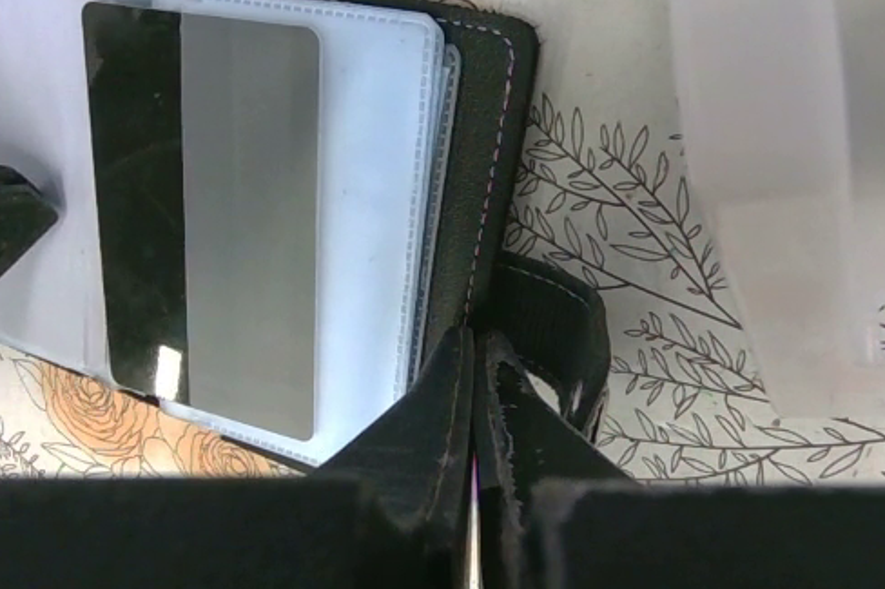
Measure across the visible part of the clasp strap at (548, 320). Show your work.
Actual span ≈ 2.9 cm
Endpoints: (495, 264), (605, 380)
Apparent span = sqrt((605 - 495)^2 + (380 - 264)^2) = 160 px
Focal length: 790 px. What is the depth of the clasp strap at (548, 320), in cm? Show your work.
Distance = focal length * actual span / apparent span = 790 * 2.9 / 160 = 14.3 cm
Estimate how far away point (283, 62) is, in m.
0.142
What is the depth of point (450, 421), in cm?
9.7
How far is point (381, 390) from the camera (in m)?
0.155
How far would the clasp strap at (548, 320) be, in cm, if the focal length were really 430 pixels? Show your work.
Distance = focal length * actual span / apparent span = 430 * 2.9 / 160 = 7.8 cm
